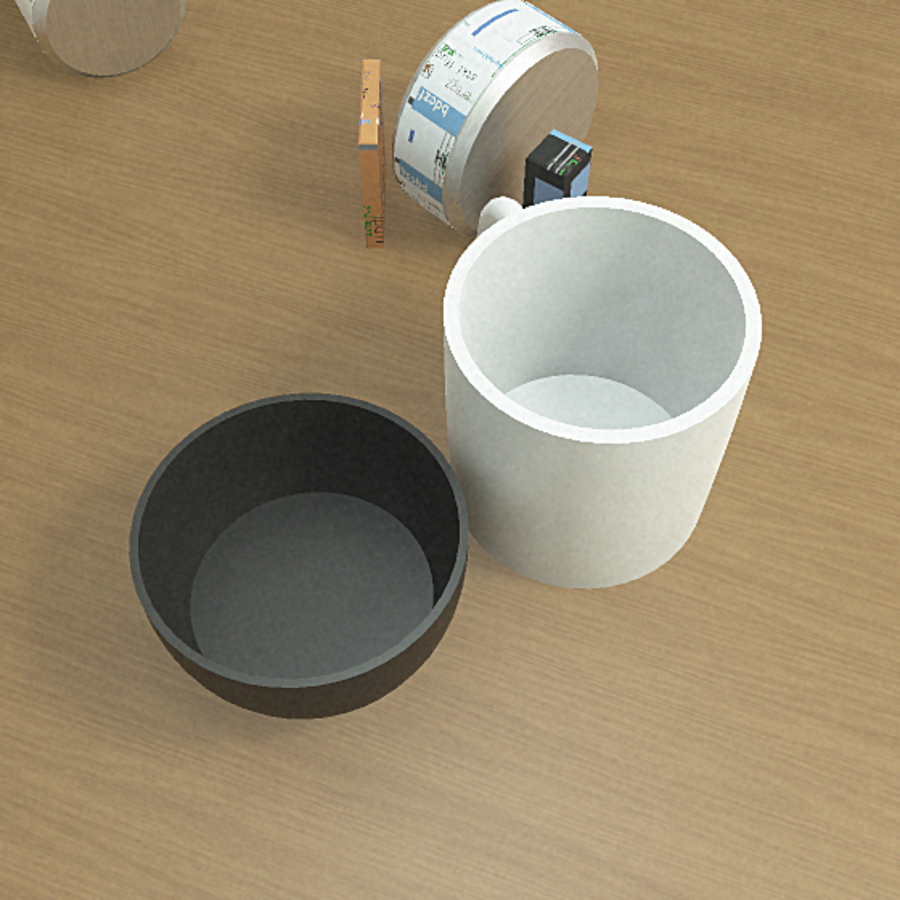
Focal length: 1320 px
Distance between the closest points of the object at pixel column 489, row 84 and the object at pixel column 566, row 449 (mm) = 26
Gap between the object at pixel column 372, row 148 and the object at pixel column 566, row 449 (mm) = 53
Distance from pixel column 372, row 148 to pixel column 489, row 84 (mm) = 50
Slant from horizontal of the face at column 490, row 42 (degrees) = 9
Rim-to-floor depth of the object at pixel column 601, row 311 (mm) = 85
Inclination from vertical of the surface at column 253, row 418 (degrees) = 2
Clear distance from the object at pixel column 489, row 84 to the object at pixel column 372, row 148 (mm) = 5
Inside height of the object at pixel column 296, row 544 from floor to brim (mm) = 42
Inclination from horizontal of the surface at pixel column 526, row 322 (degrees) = 88
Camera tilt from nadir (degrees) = 34
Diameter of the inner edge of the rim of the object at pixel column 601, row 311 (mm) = 85
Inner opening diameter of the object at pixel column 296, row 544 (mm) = 96
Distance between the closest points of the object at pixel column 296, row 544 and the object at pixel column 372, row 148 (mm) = 108
